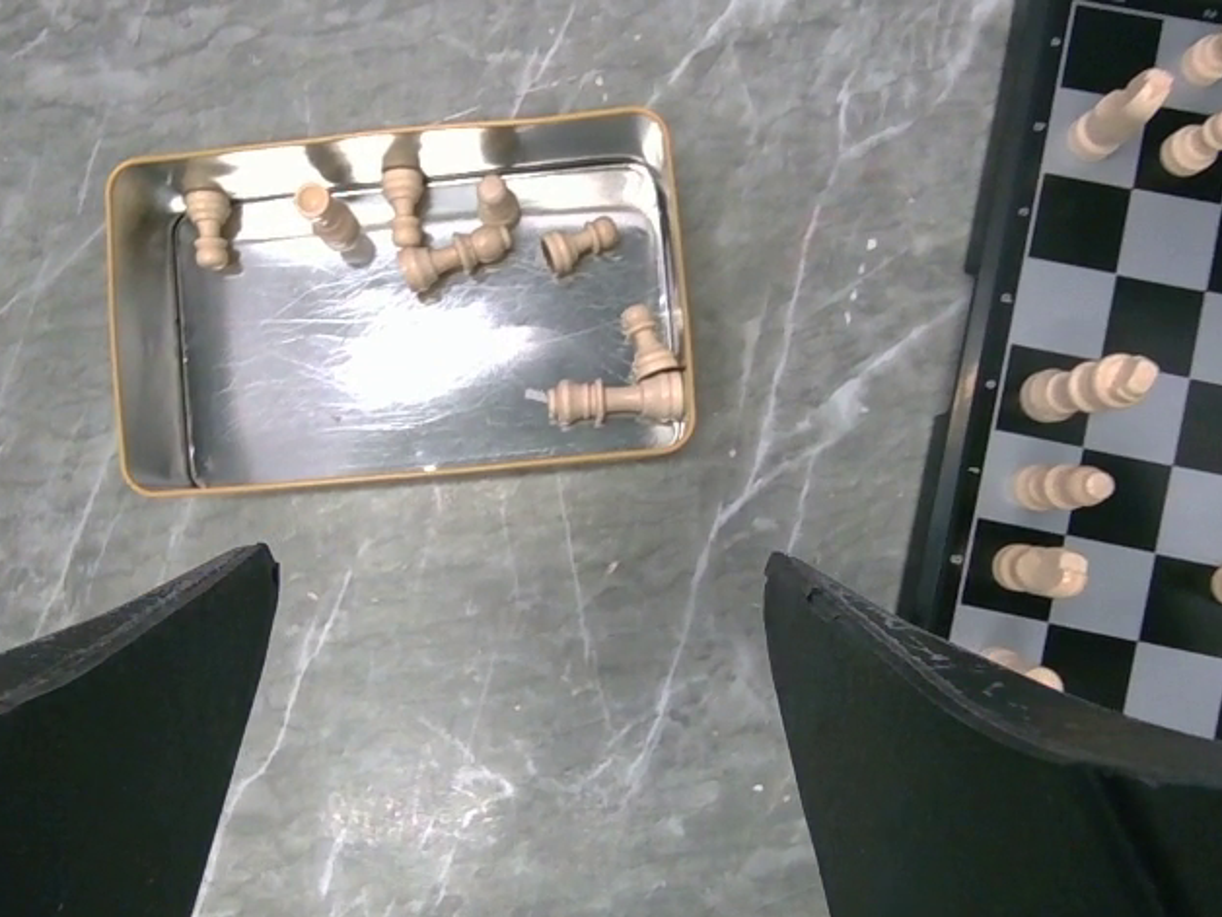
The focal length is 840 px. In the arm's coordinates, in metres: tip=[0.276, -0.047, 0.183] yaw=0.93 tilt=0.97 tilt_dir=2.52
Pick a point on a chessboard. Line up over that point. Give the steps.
Chessboard: pixel (1205, 271)
Spot straight below the gripper: (548, 555)
Error right in the image ~ 0.233 m
Error up in the image ~ 0.104 m
Image right, in the arm's axes = (cos(yaw), sin(yaw)) = (cos(0.93), sin(0.93)) = (0.598, 0.802)
Image up, in the arm's axes = (-sin(yaw), cos(yaw)) = (-0.802, 0.598)
Move = error right * image right + error up * image up = 0.233 * (0.598, 0.802) + 0.104 * (-0.802, 0.598) = (0.056, 0.249) m
Goal = tip + move = (0.276, -0.047) + (0.056, 0.249) = (0.332, 0.202) m
Distance to move = sqrt(0.056**2 + 0.249**2) = 0.255 m
Already lined up (within 0.02 m)? 0.255 >= 0.02, so no
